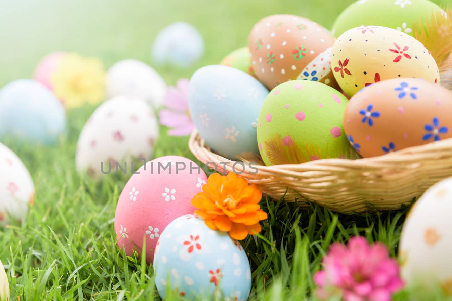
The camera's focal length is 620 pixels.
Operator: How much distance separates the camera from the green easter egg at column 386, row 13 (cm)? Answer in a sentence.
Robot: In this image, the depth of the green easter egg at column 386, row 13 is roughly 32.8 cm.
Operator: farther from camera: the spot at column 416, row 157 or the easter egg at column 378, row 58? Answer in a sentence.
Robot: Of the spot at column 416, row 157 and the easter egg at column 378, row 58, the one farther from the camera is the easter egg at column 378, row 58.
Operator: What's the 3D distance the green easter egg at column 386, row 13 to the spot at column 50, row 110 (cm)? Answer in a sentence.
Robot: Going straight from the green easter egg at column 386, row 13 to the spot at column 50, row 110 covers 26.0 cm.
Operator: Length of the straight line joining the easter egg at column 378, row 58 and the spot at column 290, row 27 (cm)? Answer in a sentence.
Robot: The estimated distance from the spot at column 290, row 27 to the easter egg at column 378, row 58 is 6.0 cm.
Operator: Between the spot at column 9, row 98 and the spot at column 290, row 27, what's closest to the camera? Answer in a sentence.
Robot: Looking at the spot at column 9, row 98 and the spot at column 290, row 27, the camera sits closer to the spot at column 290, row 27.
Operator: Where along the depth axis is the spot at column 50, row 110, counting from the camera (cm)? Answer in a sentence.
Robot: The distance from the camera to the spot at column 50, row 110 is 47.8 cm.
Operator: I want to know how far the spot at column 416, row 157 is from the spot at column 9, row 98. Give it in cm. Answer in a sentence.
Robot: From the spot at column 416, row 157 to the spot at column 9, row 98 it is 32.0 cm.
